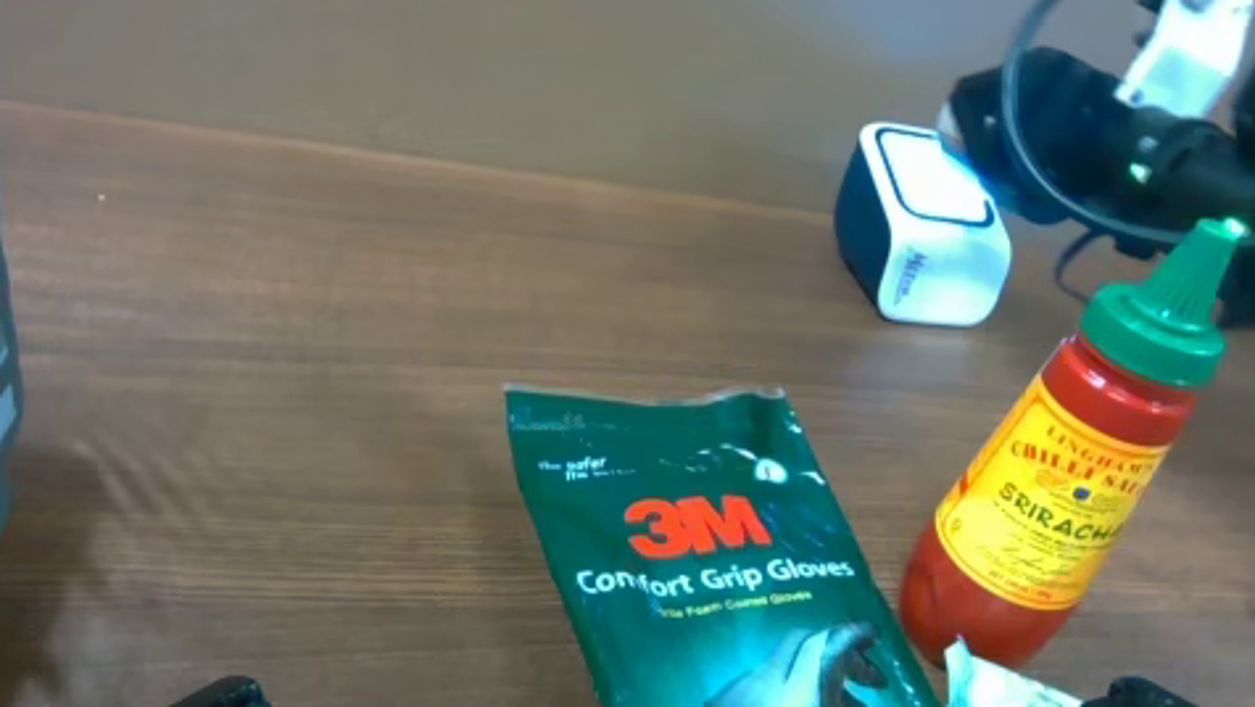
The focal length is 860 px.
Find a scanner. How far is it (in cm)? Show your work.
Pixel: (924, 228)
Endpoints: (834, 218), (1004, 230)
Span in the image = sqrt((1004 - 834)^2 + (230 - 218)^2) = 170 px
Actual span ≈ 11.3 cm
Distance = focal length * actual span / span in the image = 860 * 11.3 / 170 = 57.2 cm
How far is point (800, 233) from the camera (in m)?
0.622
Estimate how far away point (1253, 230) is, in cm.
34.2
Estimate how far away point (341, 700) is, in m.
0.271
